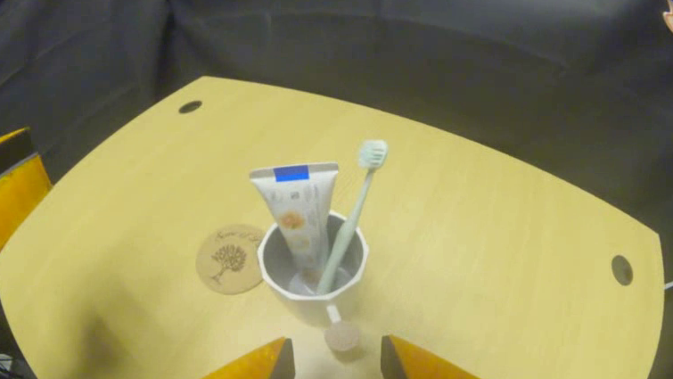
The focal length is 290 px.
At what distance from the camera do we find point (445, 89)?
46.0 cm

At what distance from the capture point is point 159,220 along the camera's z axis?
0.356 meters

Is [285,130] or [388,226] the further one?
[285,130]

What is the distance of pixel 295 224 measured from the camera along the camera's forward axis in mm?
190

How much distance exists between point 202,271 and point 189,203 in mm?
129

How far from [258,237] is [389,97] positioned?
395 millimetres

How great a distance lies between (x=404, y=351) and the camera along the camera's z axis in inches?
4.62

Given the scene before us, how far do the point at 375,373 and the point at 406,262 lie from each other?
0.139 m

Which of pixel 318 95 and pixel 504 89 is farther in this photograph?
pixel 318 95

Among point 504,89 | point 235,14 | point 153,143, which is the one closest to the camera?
point 504,89

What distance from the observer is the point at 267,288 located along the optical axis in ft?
0.929

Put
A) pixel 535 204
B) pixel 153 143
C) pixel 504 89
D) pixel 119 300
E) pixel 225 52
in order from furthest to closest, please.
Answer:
1. pixel 225 52
2. pixel 153 143
3. pixel 504 89
4. pixel 535 204
5. pixel 119 300

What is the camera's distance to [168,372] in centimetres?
20.5

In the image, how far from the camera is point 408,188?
378 mm

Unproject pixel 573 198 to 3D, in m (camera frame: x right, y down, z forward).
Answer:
(0.386, 0.004, 0.349)

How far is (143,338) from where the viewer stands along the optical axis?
0.231m

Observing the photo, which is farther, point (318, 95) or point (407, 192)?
point (318, 95)

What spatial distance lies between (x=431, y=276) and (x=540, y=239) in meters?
0.171

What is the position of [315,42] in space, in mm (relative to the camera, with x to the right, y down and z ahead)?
(-46, -364, 545)

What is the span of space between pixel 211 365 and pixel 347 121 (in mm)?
463

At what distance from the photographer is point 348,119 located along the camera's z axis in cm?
50.5

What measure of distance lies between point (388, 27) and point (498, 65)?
20.9 centimetres

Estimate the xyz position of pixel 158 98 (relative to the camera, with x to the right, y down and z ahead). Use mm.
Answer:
(-551, -337, 728)
